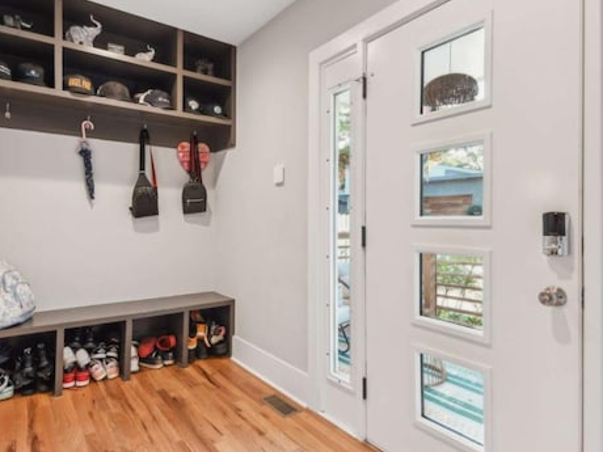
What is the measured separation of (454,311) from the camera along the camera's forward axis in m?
1.56

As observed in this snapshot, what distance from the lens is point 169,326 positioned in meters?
3.14

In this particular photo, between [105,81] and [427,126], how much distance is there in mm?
2450

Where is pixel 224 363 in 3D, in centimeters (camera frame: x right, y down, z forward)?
(-59, 106, 295)

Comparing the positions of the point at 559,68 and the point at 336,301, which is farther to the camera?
the point at 336,301

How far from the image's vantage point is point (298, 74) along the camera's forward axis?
7.85ft

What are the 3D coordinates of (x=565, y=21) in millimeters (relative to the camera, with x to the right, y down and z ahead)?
(820, -635, 1222)

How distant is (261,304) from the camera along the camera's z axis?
2753mm

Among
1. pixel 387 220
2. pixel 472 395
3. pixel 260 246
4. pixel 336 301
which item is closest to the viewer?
pixel 472 395

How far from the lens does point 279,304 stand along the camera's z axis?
101 inches

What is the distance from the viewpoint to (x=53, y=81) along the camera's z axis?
8.21ft

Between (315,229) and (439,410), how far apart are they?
1084mm

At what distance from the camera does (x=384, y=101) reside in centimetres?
182

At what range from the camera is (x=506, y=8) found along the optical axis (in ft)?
4.51

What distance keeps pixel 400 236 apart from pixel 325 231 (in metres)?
0.53

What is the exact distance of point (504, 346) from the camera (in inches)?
54.5

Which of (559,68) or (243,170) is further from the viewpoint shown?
(243,170)

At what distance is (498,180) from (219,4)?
2.02 m

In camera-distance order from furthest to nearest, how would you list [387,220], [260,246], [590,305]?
[260,246], [387,220], [590,305]

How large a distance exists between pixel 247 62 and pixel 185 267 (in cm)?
172

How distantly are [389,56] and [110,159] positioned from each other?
7.24ft

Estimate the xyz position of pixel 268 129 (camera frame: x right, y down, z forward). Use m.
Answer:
(-0.23, -0.67, 2.67)
